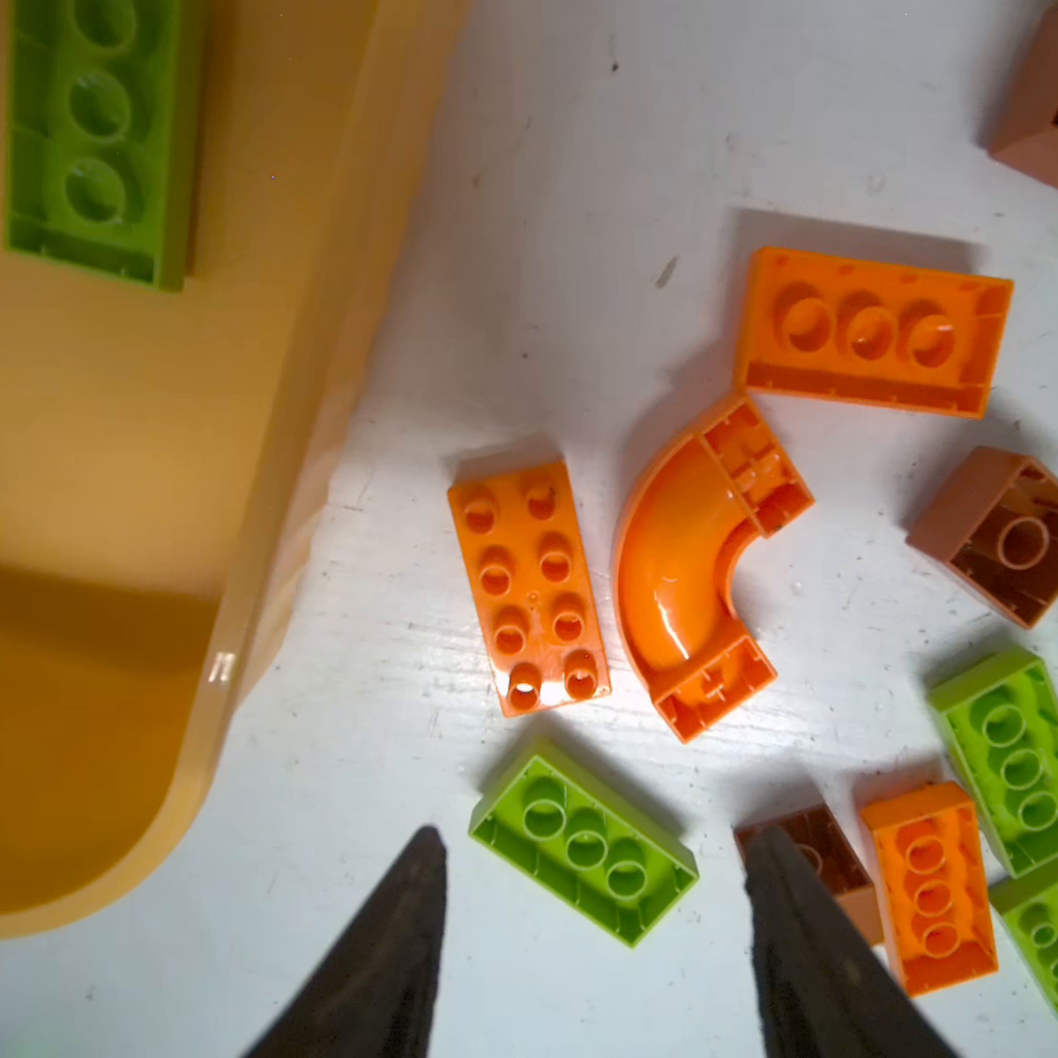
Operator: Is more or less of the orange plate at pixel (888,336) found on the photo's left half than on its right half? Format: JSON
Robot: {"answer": "less"}
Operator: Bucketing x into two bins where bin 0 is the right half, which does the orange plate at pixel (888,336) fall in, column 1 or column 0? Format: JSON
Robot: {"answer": "column 0"}
